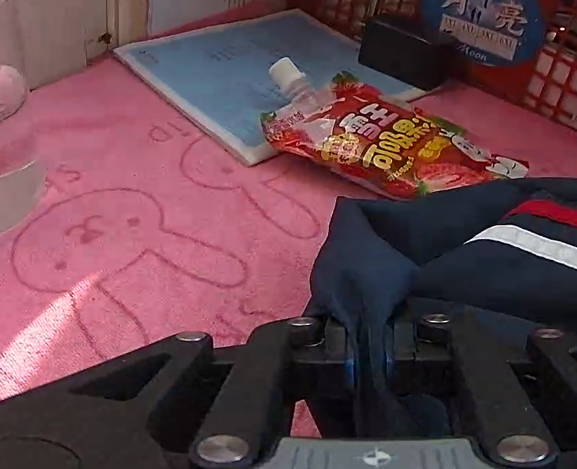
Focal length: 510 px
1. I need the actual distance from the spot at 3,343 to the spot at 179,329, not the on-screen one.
Around 7.1 centimeters
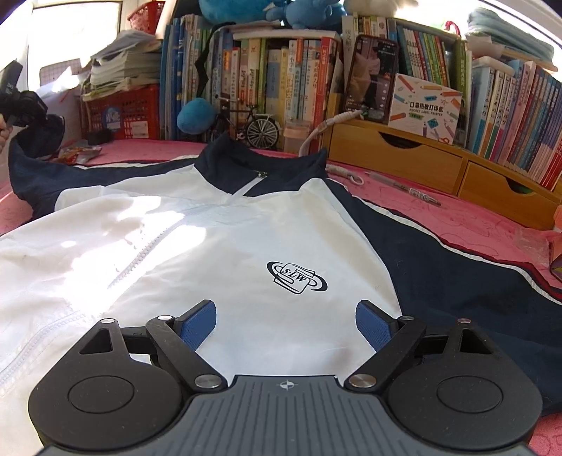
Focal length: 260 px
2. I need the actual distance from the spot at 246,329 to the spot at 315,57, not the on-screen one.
Around 45.1 centimeters
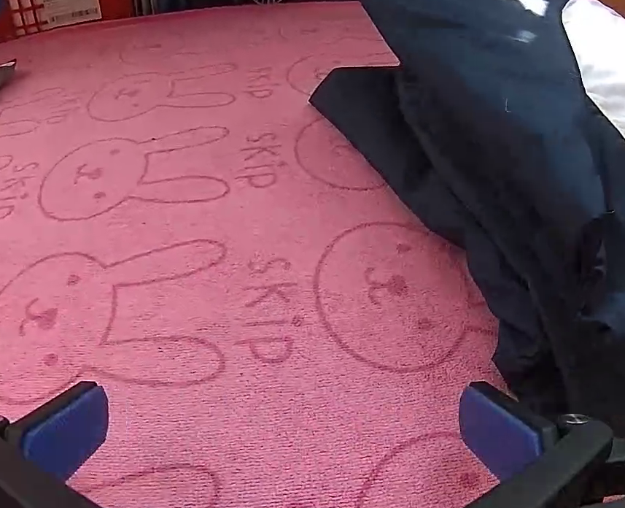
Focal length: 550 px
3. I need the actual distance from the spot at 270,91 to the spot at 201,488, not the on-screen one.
Around 25.8 centimeters
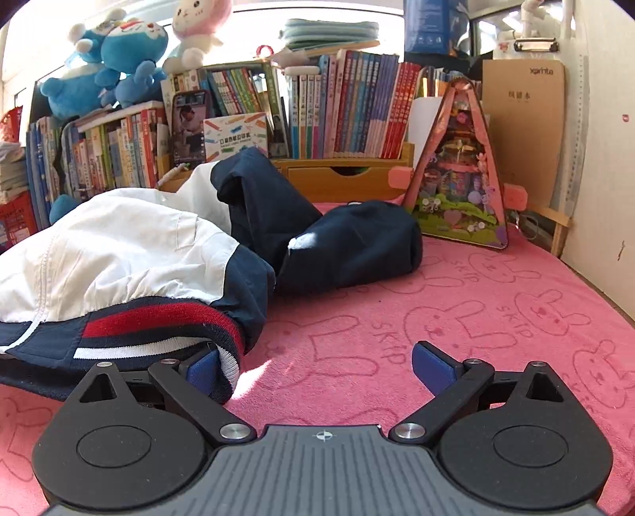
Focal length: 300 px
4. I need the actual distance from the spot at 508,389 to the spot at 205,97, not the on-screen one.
Around 62.9 centimeters
